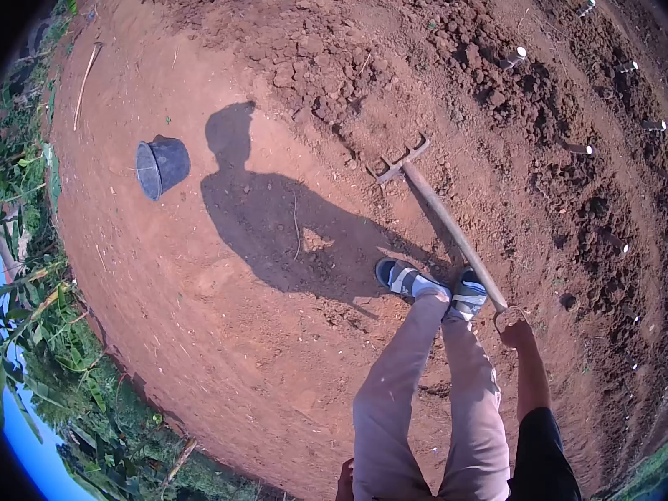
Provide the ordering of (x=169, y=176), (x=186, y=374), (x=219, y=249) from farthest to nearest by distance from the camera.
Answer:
(x=186, y=374) → (x=219, y=249) → (x=169, y=176)

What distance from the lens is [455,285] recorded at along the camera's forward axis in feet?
2.439

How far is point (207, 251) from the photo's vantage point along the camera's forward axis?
1.278 meters

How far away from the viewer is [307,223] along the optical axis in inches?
33.19

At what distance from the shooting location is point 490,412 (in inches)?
12.34

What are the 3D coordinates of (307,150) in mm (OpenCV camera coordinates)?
(-92, -326, 789)

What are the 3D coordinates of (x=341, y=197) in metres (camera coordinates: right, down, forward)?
(0.021, -0.170, 0.813)

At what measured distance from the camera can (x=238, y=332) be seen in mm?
1333

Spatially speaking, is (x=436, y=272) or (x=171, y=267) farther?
(x=171, y=267)

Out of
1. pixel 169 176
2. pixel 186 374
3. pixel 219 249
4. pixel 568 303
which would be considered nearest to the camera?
pixel 568 303

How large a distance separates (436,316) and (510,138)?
0.564 metres

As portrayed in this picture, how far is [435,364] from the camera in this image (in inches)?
37.63

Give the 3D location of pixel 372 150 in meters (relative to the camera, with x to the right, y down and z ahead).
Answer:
(0.107, -0.285, 0.685)

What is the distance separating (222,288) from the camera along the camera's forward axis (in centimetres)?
132.3

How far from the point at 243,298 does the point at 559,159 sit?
4.968 ft

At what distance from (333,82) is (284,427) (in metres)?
2.245

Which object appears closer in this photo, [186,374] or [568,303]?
[568,303]

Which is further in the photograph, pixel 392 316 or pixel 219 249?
pixel 219 249

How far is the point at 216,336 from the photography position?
142.0cm

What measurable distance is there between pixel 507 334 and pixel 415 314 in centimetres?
27.7

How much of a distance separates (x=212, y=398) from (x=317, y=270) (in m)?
2.319

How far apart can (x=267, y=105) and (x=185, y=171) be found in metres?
0.677

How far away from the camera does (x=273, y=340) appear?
52.84 inches
